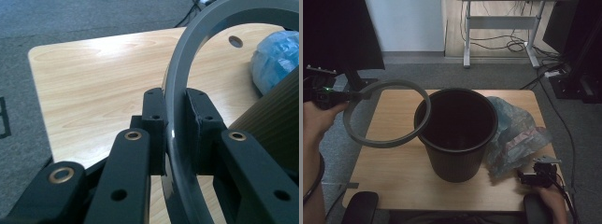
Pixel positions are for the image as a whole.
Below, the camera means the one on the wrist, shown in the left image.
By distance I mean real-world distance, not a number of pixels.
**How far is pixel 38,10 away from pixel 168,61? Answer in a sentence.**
The direct distance between pixel 38,10 and pixel 168,61 works out to 122 centimeters.

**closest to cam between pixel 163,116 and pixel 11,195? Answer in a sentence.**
For pixel 163,116 versus pixel 11,195, closer to the camera is pixel 163,116.

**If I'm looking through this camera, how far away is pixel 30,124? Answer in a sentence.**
Pixel 30,124 sits 100 centimeters from the camera.

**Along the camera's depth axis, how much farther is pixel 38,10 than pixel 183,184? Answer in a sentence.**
Taking pixel 183,184 as the reference, pixel 38,10 is farther away by 124 centimeters.

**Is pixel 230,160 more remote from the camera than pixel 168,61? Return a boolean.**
false

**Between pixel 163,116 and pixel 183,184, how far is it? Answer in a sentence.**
The Euclidean distance from pixel 183,184 to pixel 163,116 measures 3 centimeters.

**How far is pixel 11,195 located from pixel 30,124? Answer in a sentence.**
The vector from pixel 11,195 to pixel 30,124 has a length of 31 centimeters.

